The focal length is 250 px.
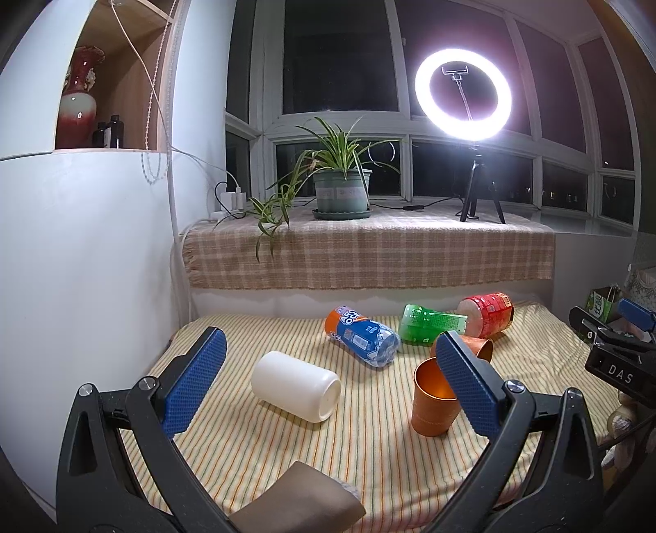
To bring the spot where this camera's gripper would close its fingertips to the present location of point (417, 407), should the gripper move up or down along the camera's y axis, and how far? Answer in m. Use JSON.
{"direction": "down", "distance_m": 0.128}

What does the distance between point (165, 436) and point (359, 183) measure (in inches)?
23.26

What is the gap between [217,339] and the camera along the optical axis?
0.324ft

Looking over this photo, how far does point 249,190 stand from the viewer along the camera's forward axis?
1.16 m

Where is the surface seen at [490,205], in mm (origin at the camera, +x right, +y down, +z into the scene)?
(910, -304, 1181)

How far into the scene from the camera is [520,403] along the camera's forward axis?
0.05 meters

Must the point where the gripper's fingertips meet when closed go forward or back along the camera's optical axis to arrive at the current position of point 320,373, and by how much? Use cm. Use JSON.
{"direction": "forward", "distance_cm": 14.6}

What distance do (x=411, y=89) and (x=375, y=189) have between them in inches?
23.12

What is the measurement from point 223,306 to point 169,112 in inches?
19.31

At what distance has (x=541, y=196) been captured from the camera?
3.613ft

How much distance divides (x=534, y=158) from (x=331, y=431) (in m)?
1.72

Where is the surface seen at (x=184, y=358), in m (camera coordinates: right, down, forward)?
(-0.055, 0.038, 0.079)

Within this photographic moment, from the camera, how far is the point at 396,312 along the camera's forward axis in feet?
1.77

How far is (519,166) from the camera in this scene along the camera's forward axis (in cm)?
113.0

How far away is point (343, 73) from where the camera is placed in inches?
41.14

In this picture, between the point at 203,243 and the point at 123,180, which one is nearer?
the point at 123,180

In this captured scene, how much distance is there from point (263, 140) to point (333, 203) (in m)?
0.80

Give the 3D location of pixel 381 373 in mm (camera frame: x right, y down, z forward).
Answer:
(83, 178, 360)

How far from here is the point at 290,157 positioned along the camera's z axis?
3.991 ft

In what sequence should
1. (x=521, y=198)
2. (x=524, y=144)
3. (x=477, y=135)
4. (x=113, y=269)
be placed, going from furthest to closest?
(x=521, y=198) → (x=524, y=144) → (x=477, y=135) → (x=113, y=269)

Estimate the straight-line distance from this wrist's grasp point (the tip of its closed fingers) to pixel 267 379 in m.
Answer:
0.20

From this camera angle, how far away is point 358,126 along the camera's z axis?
1.10m

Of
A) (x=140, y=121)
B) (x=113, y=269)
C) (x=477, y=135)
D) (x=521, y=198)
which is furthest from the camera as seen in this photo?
(x=521, y=198)

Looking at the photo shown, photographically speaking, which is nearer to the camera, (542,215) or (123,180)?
(123,180)

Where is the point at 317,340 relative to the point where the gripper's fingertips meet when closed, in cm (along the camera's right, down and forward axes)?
(-2.1, 11.6, 32.4)

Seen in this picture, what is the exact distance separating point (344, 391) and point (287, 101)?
128.6 cm
